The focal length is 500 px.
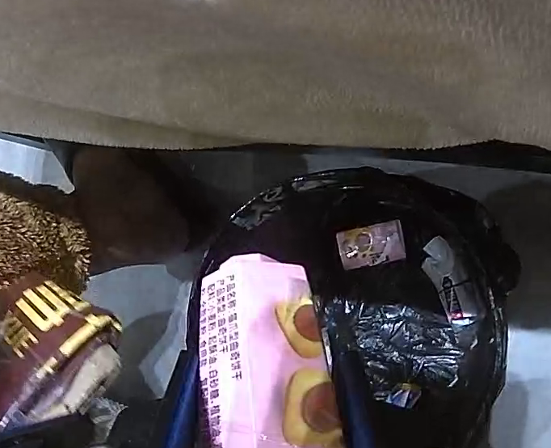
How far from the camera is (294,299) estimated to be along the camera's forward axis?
0.389 ft

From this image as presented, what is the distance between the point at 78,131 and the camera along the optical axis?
0.195 meters

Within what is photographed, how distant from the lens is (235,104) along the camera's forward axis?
151mm

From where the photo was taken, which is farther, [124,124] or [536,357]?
[536,357]

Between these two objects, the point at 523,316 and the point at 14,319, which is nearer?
the point at 14,319

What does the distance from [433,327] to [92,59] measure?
39.2 centimetres

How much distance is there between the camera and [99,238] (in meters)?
0.416

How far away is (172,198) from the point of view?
0.510 m

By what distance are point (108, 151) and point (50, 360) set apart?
0.353m

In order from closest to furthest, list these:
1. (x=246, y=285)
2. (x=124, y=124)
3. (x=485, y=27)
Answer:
(x=485, y=27) → (x=246, y=285) → (x=124, y=124)

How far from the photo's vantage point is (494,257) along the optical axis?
1.023 feet

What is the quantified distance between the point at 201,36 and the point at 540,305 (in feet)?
1.350

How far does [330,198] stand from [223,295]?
1.011 feet

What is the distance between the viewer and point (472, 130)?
147 millimetres

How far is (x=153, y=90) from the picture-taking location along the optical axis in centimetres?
14.5

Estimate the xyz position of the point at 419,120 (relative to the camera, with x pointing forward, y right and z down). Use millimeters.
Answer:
(145, 44, -32)

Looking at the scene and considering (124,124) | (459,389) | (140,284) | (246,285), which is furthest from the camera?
(140,284)

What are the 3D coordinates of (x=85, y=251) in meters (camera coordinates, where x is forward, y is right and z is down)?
(0.394, -0.159, 0.022)

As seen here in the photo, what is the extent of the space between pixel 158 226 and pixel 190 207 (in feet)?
0.192

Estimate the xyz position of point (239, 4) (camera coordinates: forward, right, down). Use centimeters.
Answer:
(9.3, -0.7, -4.4)

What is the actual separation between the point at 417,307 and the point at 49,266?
32.3 centimetres

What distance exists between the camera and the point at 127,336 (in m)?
0.613

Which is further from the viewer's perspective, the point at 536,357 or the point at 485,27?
the point at 536,357
